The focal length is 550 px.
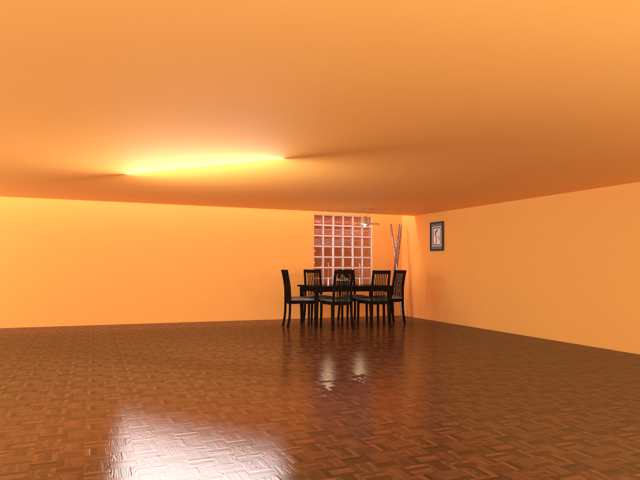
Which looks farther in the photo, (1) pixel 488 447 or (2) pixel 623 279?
(2) pixel 623 279

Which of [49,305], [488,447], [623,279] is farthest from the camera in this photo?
[49,305]

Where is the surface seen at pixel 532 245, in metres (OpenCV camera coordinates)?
(2.63, 0.07, 6.87)

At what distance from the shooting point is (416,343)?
6.17 metres

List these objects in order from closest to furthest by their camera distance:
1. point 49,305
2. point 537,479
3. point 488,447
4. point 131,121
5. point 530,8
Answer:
1. point 530,8
2. point 537,479
3. point 488,447
4. point 131,121
5. point 49,305

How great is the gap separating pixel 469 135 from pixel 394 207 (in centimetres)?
449

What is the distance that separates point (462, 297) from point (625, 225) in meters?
2.86

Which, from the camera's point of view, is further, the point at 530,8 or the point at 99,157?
the point at 99,157

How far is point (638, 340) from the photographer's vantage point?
5.50 metres

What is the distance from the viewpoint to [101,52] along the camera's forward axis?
2.25 metres

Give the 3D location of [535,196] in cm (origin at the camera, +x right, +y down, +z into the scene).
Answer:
(262, -53, 673)

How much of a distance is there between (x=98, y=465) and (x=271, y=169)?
10.1 ft

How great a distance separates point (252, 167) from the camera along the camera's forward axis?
4876 millimetres

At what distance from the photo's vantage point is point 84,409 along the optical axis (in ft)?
10.8

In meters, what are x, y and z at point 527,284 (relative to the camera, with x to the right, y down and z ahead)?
(2.59, 0.55, 6.92)

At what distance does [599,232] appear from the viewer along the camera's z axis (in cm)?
596

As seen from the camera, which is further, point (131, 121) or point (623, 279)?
point (623, 279)

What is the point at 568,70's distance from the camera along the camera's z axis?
242 centimetres

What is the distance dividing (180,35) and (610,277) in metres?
5.30

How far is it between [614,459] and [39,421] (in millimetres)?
2887

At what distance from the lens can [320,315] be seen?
7769mm

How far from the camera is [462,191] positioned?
20.8 ft

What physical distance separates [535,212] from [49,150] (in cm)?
540
